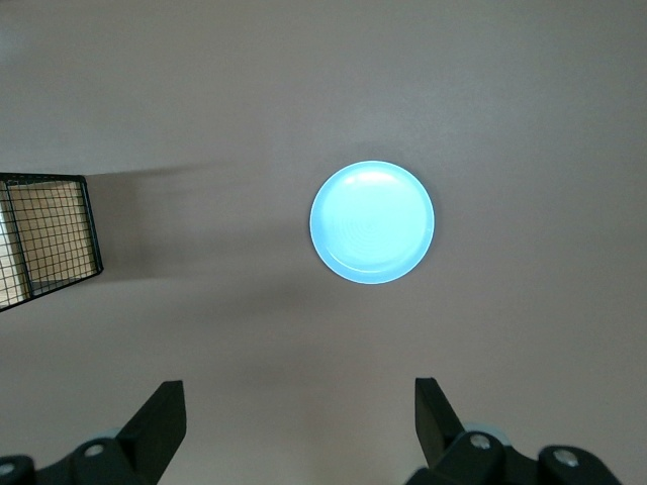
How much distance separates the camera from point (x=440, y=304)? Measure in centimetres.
61.3 centimetres.
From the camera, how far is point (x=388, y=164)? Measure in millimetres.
580 millimetres.
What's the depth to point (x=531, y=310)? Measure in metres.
0.607 metres.
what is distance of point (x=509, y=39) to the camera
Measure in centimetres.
54.7 centimetres.
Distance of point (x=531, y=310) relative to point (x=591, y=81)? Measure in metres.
0.345 metres.
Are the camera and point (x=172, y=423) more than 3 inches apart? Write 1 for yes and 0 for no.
1
